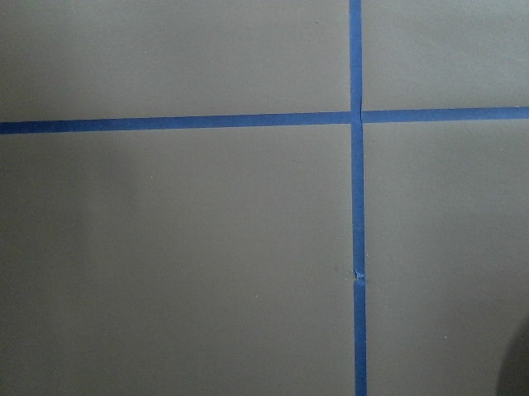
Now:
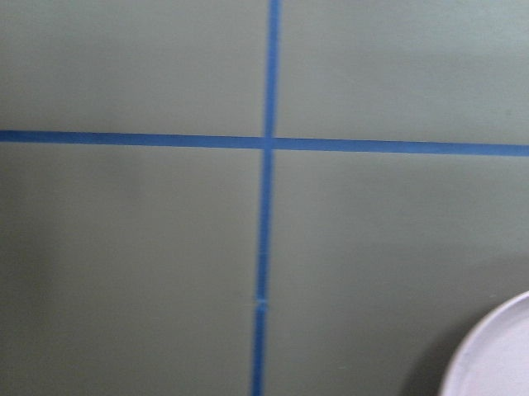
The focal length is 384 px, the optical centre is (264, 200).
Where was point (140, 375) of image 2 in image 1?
[244, 353]
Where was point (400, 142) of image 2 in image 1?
[493, 105]
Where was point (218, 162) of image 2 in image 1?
[307, 140]
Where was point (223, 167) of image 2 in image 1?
[312, 145]
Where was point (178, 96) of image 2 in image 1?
[262, 77]
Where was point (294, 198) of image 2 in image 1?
[386, 171]
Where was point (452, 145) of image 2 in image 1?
out of view
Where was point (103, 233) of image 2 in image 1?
[199, 218]
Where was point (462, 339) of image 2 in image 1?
out of view
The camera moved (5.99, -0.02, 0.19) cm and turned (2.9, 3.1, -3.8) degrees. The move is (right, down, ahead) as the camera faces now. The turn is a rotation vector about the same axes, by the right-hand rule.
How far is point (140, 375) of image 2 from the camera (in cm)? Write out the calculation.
In image 1: (244, 353)
Lens distortion: small
Without the rotation = (244, 353) rotated by (-2.9, -3.1, 3.8) degrees = (211, 374)
Shift in x = 211 - 140 = 71 px
Pixels from centre = 211 - 264 = -53 px
Depth = (focal length × move right - pixels from centre × move ahead) / shift = (384 × 5.99 - (-53) × 0.19) / 71 = (2300.16 - (-10.07)) / 71 = 2310.23 / 71 = 32.5 cm
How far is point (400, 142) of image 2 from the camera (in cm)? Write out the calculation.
In image 1: (493, 105)
Lens distortion: small
Without the rotation = (493, 105) rotated by (-2.9, -3.1, 3.8) degrees = (468, 142)
Shift in x = 468 - 400 = 68 px
Pixels from centre = 468 - 264 = 204 px
Depth = (focal length × move right - pixels from centre × move ahead) / shift = (384 × 5.99 - 204 × 0.19) / 68 = (2300.16 - 38.76) / 68 = 2261.4 / 68 = 33.3 cm
